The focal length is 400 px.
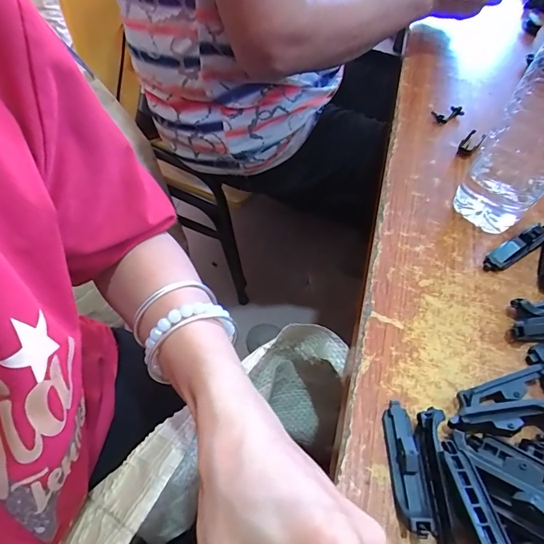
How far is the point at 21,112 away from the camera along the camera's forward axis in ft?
0.609

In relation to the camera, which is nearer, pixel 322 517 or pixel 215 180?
pixel 322 517

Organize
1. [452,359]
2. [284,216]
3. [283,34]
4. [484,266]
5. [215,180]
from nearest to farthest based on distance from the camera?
[452,359] < [484,266] < [283,34] < [215,180] < [284,216]

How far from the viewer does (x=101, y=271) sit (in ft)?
0.960

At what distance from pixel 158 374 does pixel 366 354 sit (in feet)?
0.491

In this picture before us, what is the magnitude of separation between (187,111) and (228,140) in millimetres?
72

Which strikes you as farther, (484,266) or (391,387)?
(484,266)

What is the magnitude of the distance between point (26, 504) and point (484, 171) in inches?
17.00

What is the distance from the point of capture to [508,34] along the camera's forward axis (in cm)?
92.4

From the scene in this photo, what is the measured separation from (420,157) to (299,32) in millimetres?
188

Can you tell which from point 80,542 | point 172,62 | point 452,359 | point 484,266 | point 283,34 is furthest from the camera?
point 172,62

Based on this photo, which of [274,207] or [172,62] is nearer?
[172,62]

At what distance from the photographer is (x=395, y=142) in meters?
0.451

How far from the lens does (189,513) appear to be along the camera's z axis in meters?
0.334

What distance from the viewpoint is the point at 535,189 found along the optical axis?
35.0 cm

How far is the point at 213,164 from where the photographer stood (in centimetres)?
63.3

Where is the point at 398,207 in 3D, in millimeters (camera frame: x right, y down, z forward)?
(123, -63, 388)

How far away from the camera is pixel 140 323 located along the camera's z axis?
10.23 inches

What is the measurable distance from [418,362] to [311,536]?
0.613ft

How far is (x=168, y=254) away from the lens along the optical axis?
0.279m

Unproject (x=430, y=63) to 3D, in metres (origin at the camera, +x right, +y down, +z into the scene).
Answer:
(0.220, -0.291, 0.554)

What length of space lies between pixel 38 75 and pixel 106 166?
59 mm

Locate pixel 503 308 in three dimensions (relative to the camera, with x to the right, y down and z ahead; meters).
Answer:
(0.192, 0.030, 0.329)
